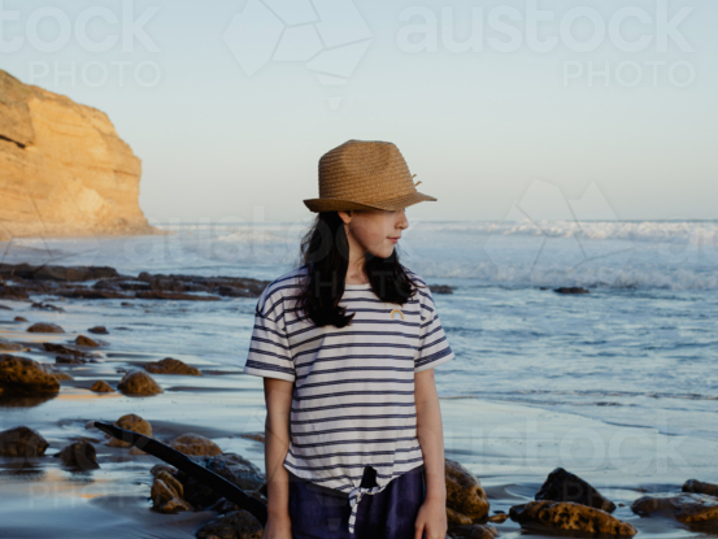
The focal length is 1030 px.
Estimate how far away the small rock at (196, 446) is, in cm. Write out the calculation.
Endpoints: (172, 440), (222, 453)
Real size: about 36.1 cm
Size in pixels = sqrt((222 - 172)^2 + (453 - 440)^2) = 52 px
Distance from the camera = focal length * real size / size in pixels = 1030 * 36.1 / 52 = 715.1 cm
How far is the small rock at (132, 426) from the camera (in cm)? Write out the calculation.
Endpoints: (107, 443), (152, 427)
Real size: about 35.1 cm
Size in pixels = sqrt((152 - 107)^2 + (443 - 427)^2) = 48 px
Distance from the camera = focal length * real size / size in pixels = 1030 * 35.1 / 48 = 753.2 cm
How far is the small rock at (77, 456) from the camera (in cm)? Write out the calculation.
Endpoints: (55, 458), (96, 457)
Real size: about 27.1 cm
Size in pixels = sqrt((96 - 55)^2 + (458 - 457)^2) = 41 px
Distance from the camera = focal length * real size / size in pixels = 1030 * 27.1 / 41 = 680.8 cm
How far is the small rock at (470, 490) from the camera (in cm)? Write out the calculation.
Endpoints: (445, 458), (481, 520)
Real size: about 42.7 cm
Size in pixels = sqrt((481 - 445)^2 + (520 - 458)^2) = 72 px
Distance from the camera = focal length * real size / size in pixels = 1030 * 42.7 / 72 = 610.8 cm
